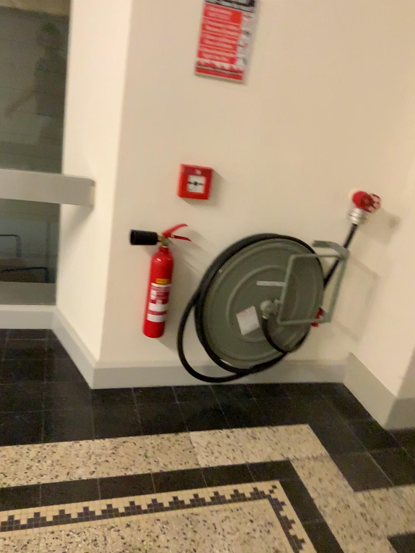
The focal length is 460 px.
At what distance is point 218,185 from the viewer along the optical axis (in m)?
2.02

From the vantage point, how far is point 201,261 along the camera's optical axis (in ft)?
6.92

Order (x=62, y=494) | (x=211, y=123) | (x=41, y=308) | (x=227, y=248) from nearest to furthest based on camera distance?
(x=62, y=494), (x=211, y=123), (x=227, y=248), (x=41, y=308)

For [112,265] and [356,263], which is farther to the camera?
[356,263]

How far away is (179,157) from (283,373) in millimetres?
1310

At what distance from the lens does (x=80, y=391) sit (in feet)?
7.03

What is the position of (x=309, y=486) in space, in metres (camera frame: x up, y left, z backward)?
(-0.85, -0.41, -1.85)

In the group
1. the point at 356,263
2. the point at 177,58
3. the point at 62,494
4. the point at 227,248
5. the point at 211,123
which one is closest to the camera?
the point at 62,494

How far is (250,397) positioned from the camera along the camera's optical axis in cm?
232

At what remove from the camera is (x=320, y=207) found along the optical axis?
2.19 metres

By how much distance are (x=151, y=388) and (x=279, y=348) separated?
666 millimetres

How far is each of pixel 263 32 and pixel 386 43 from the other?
22.6 inches

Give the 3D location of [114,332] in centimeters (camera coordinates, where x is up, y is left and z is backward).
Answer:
(-27, 44, -214)

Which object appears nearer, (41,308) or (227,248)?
(227,248)

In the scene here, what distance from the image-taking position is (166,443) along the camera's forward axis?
1935 millimetres

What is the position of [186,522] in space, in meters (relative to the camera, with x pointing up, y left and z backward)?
(-0.86, 0.08, -1.60)

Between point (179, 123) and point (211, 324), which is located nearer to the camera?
point (179, 123)

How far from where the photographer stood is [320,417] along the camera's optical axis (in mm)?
2270

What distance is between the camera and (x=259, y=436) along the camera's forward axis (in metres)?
2.07

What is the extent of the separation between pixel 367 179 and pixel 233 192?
675mm

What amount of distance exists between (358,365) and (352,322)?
23 centimetres

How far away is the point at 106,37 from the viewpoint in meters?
1.81

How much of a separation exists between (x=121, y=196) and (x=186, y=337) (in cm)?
78
